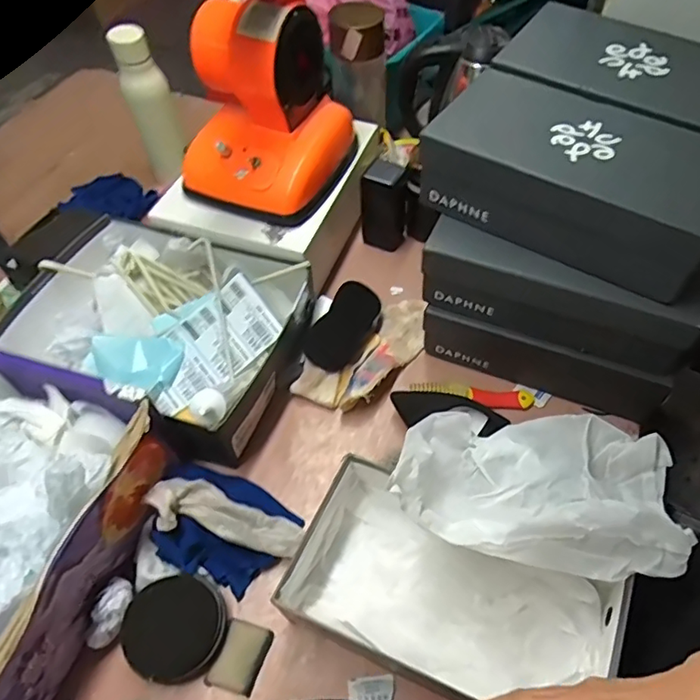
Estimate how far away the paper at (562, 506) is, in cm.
52.2
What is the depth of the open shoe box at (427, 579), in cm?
54.1
